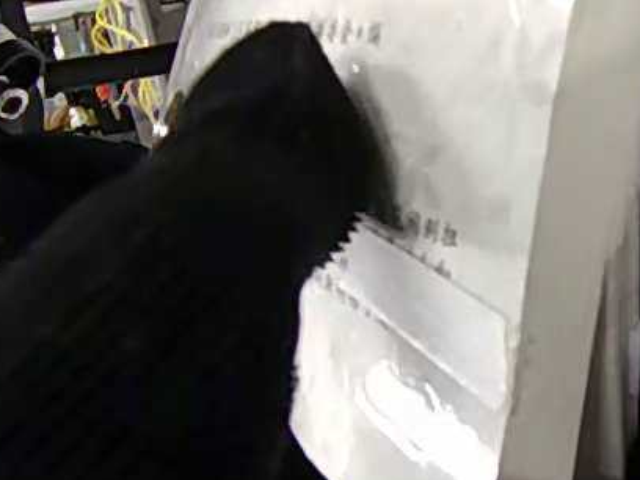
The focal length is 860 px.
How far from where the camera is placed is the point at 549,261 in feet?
0.272

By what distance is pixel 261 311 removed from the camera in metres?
0.075

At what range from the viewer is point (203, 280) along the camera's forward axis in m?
0.072

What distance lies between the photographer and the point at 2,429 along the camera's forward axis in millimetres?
64

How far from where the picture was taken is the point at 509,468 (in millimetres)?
85

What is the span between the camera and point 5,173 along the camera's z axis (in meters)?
0.204

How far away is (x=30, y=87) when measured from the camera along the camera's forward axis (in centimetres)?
22.9

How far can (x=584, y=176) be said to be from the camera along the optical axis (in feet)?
0.271
